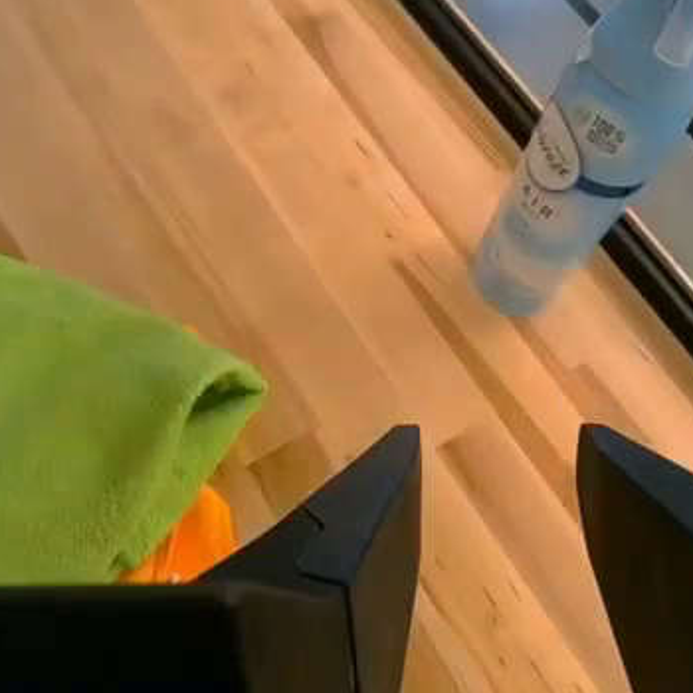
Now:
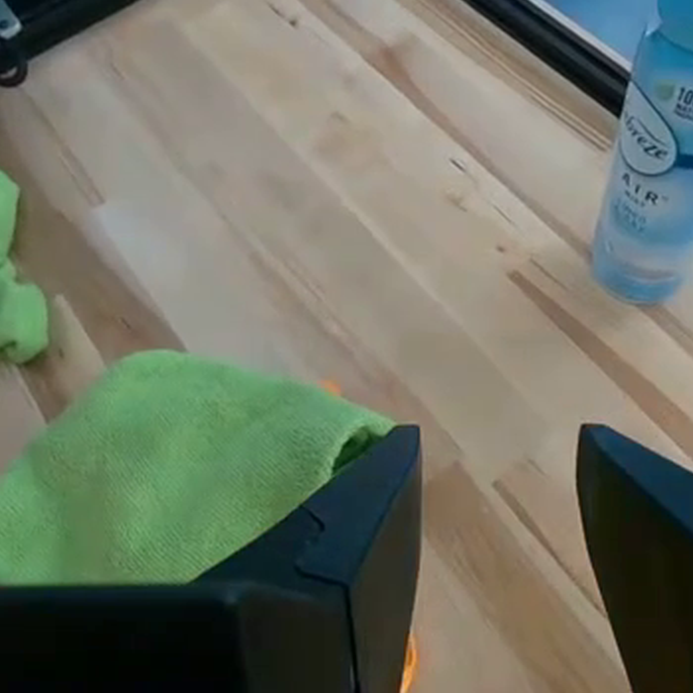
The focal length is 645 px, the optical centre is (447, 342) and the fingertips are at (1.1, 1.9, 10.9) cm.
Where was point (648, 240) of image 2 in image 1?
[531, 253]
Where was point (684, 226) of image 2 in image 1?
[564, 247]
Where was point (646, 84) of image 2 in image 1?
[566, 105]
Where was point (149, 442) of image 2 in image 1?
out of view
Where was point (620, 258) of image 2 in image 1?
[502, 266]
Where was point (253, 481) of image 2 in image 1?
[96, 410]
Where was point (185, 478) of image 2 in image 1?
[10, 397]
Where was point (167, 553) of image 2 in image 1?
out of view
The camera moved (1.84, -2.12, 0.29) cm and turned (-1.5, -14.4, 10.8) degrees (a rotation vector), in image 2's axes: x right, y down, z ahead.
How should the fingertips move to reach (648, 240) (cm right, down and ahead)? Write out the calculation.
Match in image 1: (531, 253)
Lens distortion: small
Without the rotation = (531, 253) rotated by (1.5, 14.4, -10.8) degrees = (683, 198)
Disparity in y = 198 − 240 = -42 px
Pixels from centre = 198 − 342 = -144 px
Depth = (focal length × move down − pixels from centre × move ahead) ÷ disparity = (645 × (-2.12) − (-144) × 0.29) ÷ (-42) = (-1367.4 − (-41.76)) ÷ (-42) = -1325.64 ÷ (-42) = 31.6 cm
Right of the camera = (x − centre x) × depth ÷ focal length = (648 − 447) × 31.6 ÷ 645 = 9.8 cm
Down from the camera = (y − centre y) × depth ÷ focal length = (240 − 342) × 31.6 ÷ 645 = -5.0 cm
Offset = (right, down, depth) − fingertips = (9.8, -5.0, 31.6) − (1.1, 1.9, 10.9) = (8.7, -6.9, 20.7) cm
Between the fingers? no
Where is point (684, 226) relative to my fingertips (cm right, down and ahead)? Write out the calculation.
Match in image 1: (564, 247)
Lens distortion: small
Without the rotation = (564, 247) rotated by (1.5, 14.4, -10.8) degrees = (719, 183)
Disparity in y = 183 − 226 = -43 px
Pixels from centre = 183 − 342 = -159 px
Depth = (focal length × move down − pixels from centre × move ahead) ÷ disparity = (645 × (-2.12) − (-159) × 0.29) ÷ (-43) = (-1367.4 − (-46.11)) ÷ (-43) = -1321.29 ÷ (-43) = 30.7 cm
Right of the camera = (x − centre x) × depth ÷ focal length = (684 − 447) × 30.7 ÷ 645 = 11.3 cm
Down from the camera = (y − centre y) × depth ÷ focal length = (226 − 342) × 30.7 ÷ 645 = -5.5 cm
Offset = (right, down, depth) − fingertips = (11.3, -5.5, 30.7) − (1.1, 1.9, 10.9) = (10.2, -7.4, 19.8) cm
Between the fingers? no
